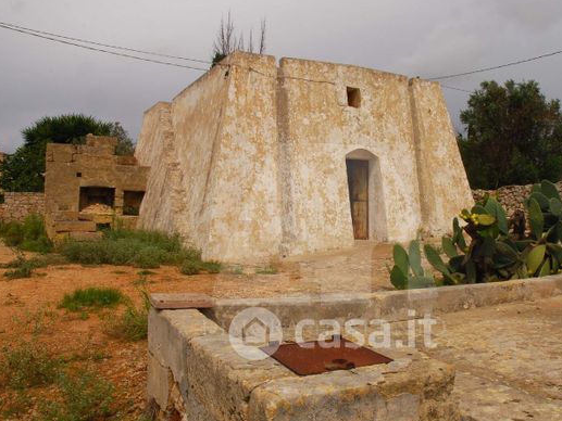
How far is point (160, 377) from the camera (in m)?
2.802
